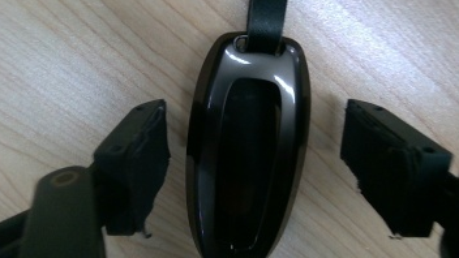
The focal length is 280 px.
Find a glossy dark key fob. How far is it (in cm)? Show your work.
Pixel: (251, 107)
Opposite edges: (187, 141), (304, 152)
Size in pixels = sqrt((304 - 187)**2 + (152 - 141)**2) = 118 px
Physical size ~ 3.8 cm
Distance from the camera = focal length * physical size / size in pixels = 280 * 3.8 / 118 = 9.0 cm
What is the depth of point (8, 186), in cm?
12.0
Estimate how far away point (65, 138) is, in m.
0.12
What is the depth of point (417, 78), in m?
0.10
